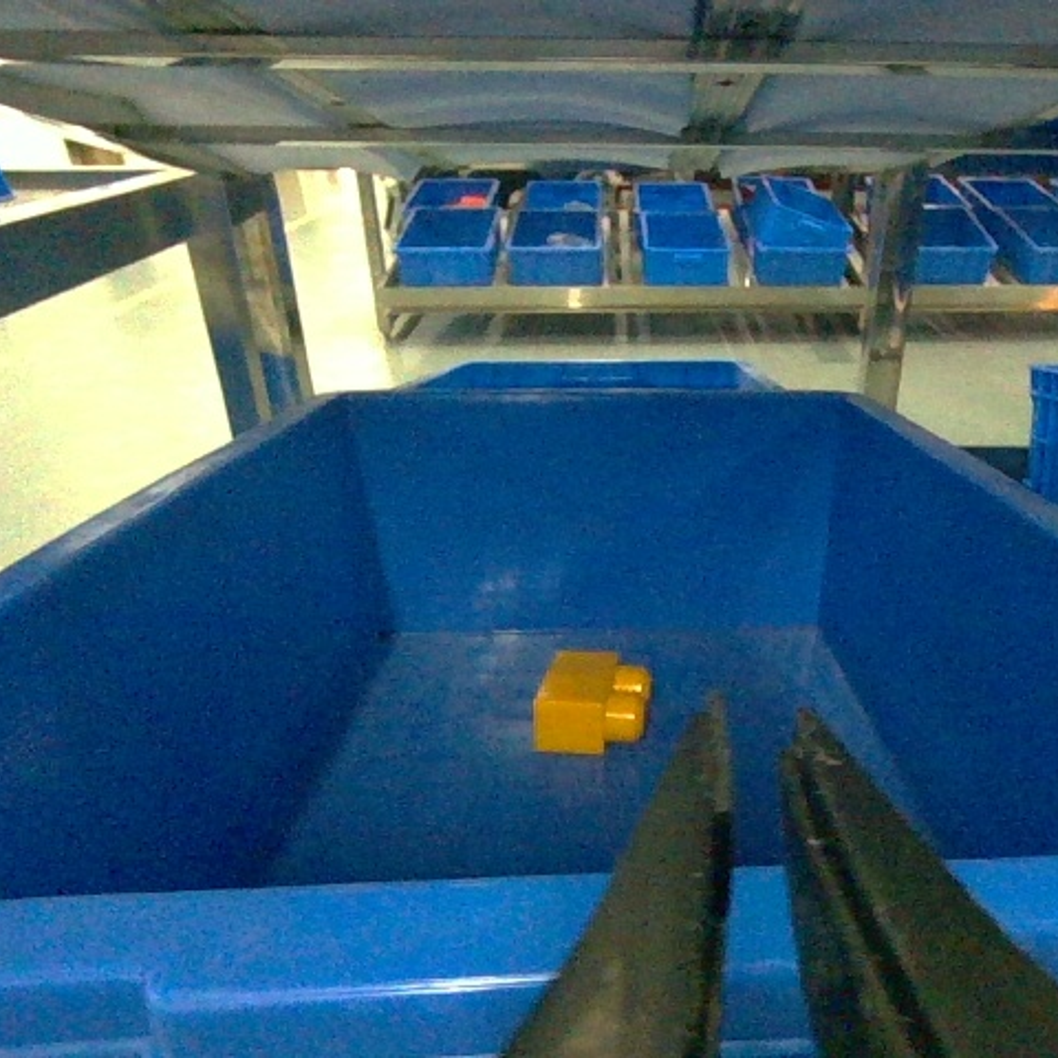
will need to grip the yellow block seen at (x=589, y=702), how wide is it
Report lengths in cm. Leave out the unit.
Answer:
6.3
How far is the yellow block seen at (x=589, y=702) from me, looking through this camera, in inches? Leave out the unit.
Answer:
18.8
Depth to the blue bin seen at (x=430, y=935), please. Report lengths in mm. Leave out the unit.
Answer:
131
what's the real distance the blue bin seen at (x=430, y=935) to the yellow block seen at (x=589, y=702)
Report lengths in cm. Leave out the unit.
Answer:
34.8
